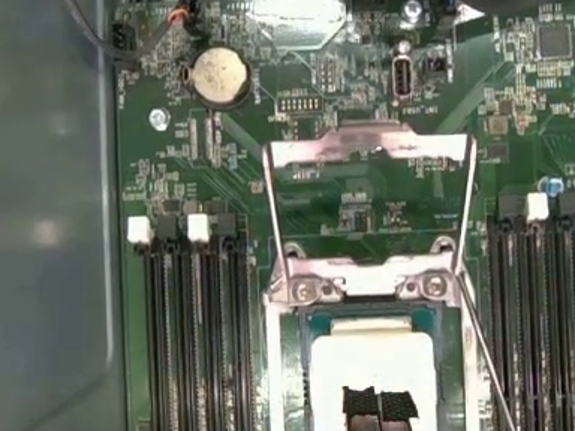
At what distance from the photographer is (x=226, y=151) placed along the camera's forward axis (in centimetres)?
22.3

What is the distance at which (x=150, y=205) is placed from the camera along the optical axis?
22.7 centimetres

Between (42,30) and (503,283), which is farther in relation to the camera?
(503,283)

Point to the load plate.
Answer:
[370, 145]

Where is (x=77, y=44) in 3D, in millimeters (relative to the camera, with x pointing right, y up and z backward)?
(-70, 58, -204)

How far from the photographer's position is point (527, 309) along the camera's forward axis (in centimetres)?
21.0

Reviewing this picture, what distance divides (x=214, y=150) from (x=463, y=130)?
0.304 feet

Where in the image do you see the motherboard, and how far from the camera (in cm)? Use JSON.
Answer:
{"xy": [572, 124], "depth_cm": 20.9}

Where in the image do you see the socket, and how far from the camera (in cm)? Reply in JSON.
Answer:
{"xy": [291, 316], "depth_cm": 22.0}

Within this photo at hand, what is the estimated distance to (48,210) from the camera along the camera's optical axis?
7.27 inches

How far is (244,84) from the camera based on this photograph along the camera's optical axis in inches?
8.56

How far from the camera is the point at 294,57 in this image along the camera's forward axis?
22.0 centimetres

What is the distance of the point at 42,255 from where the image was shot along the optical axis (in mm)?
180

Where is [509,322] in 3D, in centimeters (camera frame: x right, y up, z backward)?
(8.1, -3.9, -21.1)

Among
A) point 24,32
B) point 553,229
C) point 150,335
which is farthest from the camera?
point 150,335

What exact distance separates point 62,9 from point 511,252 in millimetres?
174

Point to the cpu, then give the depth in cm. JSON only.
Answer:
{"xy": [373, 359], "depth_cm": 21.1}

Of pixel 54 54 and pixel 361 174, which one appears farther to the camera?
pixel 361 174

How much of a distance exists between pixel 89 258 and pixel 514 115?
0.16 meters

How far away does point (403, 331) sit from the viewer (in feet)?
0.69

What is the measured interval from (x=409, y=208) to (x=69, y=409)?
0.13 meters
